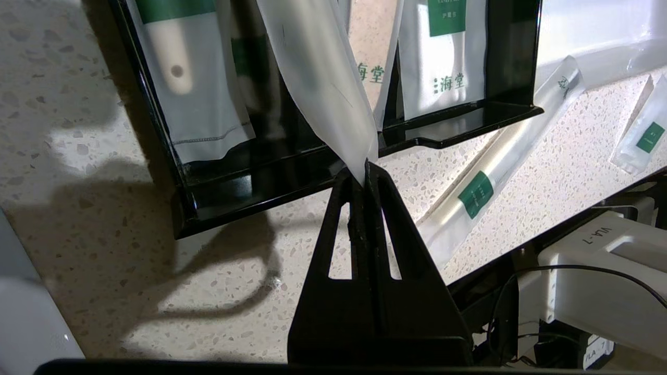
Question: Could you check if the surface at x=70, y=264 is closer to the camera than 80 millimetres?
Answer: no

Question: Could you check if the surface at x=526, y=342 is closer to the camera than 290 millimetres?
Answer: no

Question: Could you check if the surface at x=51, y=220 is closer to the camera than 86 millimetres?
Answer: no

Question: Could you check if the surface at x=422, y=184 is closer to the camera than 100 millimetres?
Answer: no

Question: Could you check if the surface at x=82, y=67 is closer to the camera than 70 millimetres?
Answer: no

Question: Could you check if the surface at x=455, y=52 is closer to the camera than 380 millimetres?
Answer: yes

